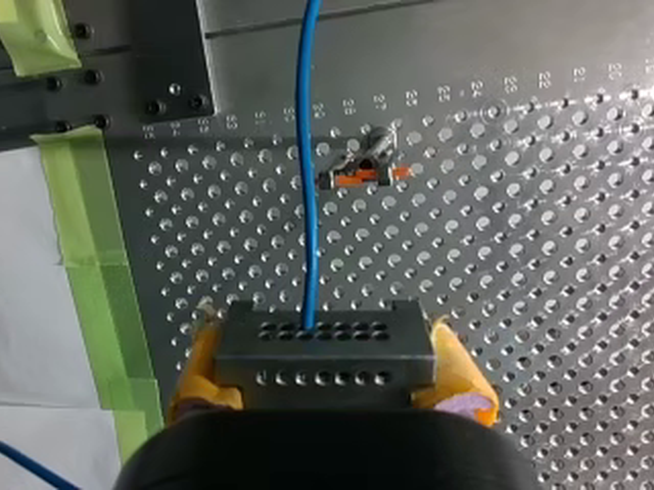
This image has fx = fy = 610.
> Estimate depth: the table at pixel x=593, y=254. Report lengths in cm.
40.3 centimeters
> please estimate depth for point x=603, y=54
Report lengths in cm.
37.4 centimeters
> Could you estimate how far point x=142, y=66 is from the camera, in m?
0.411 meters
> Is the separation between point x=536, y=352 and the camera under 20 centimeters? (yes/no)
no
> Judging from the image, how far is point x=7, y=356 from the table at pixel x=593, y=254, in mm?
446 millimeters
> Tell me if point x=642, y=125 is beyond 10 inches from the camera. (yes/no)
yes
